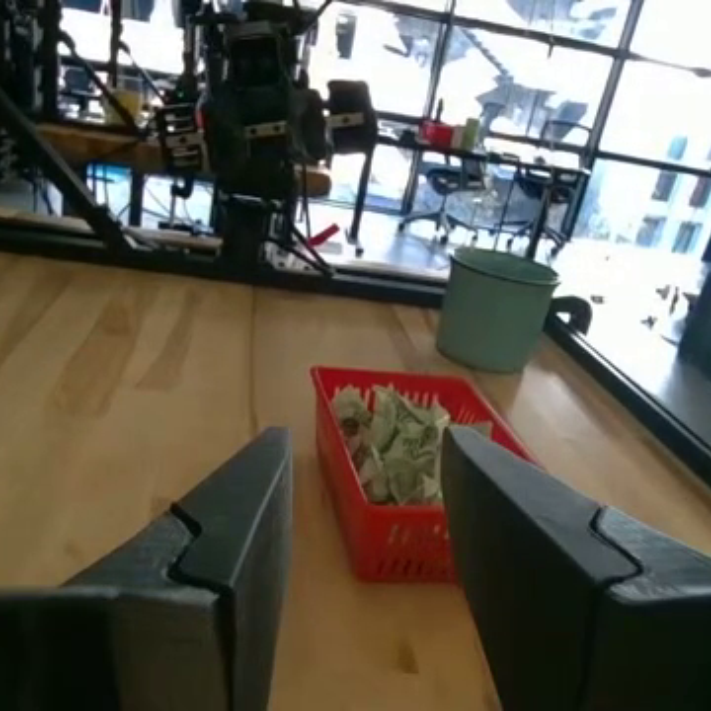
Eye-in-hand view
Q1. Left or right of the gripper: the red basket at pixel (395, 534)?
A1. That's right.

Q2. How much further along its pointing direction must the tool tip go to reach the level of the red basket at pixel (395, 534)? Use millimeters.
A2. 162 mm forward.

